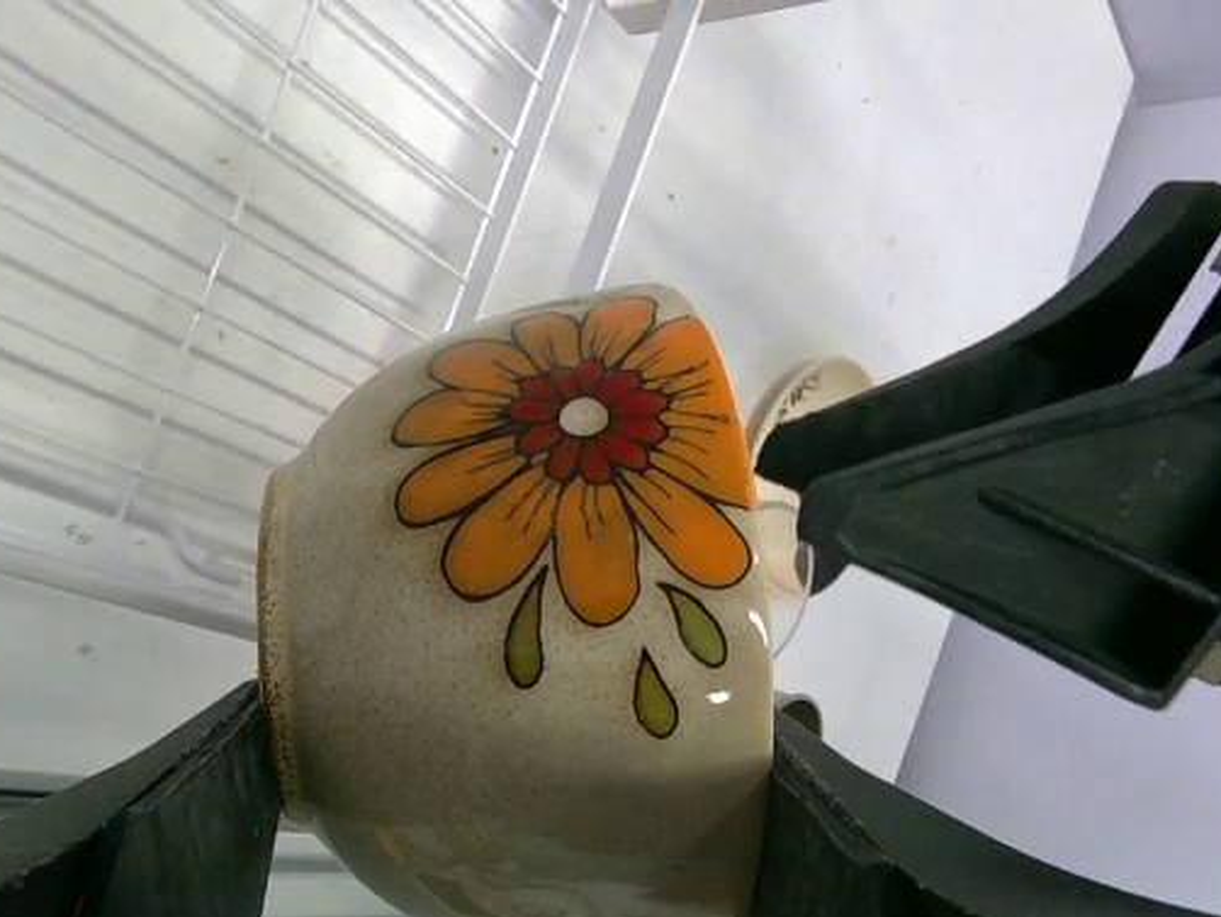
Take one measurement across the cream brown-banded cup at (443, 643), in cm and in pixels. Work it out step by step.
Physical size ≈ 6.2 cm
Edges: (262, 655), (764, 622)
Size in pixels = √((764 - 262)² + (655 - 622)²) = 503 px
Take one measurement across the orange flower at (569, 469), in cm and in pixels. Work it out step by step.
Physical size ≈ 4.3 cm
Edges: (402, 520), (735, 420)
Size in pixels = √((735 - 402)² + (520 - 420)²) = 348 px
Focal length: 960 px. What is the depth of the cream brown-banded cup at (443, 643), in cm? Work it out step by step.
Depth = focal length · physical size / size in pixels = 960 · 6.2 / 503 = 11.8 cm
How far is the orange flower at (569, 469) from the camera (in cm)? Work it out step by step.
Depth = focal length · physical size / size in pixels = 960 · 4.3 / 348 = 11.9 cm
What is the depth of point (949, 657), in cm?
86.0
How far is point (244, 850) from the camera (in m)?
0.12
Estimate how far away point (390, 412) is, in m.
0.13
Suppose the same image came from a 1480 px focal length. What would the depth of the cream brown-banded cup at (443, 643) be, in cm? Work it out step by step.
Depth = focal length · physical size / size in pixels = 1480 · 6.2 / 503 = 18.2 cm
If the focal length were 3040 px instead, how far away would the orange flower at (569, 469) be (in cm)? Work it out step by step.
Depth = focal length · physical size / size in pixels = 3040 · 4.3 / 348 = 37.6 cm
